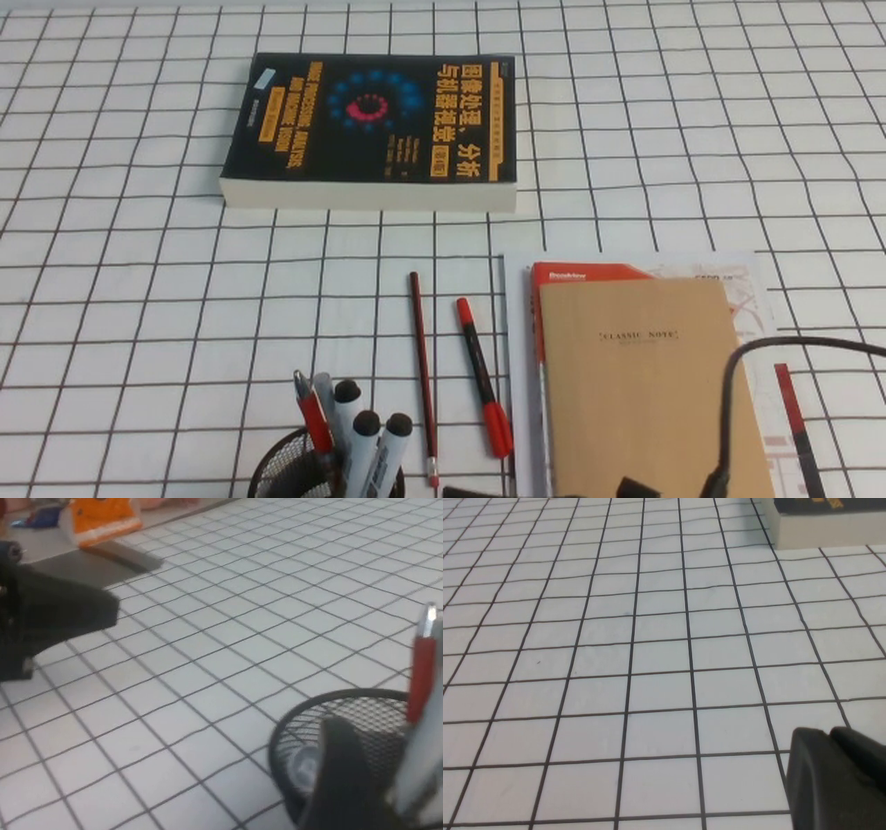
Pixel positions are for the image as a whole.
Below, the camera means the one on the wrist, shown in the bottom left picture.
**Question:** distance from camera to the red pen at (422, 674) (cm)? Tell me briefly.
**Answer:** About 22.1 centimeters from the camera.

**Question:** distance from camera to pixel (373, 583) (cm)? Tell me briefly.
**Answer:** About 60.5 centimeters from the camera.

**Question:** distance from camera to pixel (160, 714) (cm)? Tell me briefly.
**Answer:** About 43.5 centimeters from the camera.

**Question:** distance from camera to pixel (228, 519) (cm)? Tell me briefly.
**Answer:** About 91.7 centimeters from the camera.

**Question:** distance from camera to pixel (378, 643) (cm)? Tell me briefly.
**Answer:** About 48.6 centimeters from the camera.

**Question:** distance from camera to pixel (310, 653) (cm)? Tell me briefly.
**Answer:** About 48.9 centimeters from the camera.

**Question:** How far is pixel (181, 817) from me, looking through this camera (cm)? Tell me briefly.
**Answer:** Estimated at 33.5 centimeters.

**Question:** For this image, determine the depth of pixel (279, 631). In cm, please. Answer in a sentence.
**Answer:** Pixel (279, 631) sits about 53.5 centimeters away.

